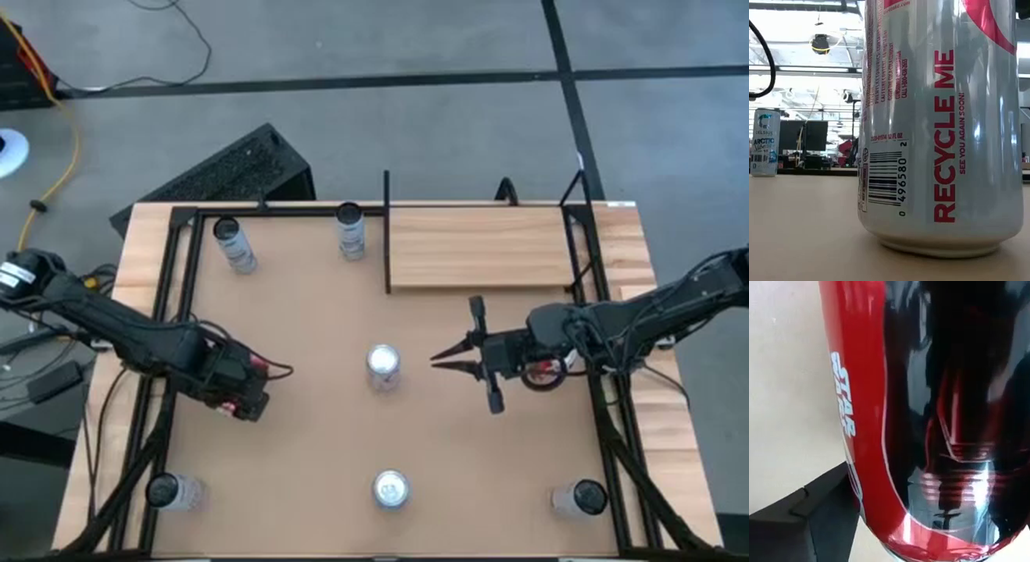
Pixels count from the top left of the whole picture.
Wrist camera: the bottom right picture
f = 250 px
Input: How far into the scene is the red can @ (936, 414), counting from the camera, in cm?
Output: 6.0 cm.
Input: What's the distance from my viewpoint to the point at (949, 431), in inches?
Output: 2.4 in.
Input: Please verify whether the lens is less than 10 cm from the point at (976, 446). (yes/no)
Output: Yes.
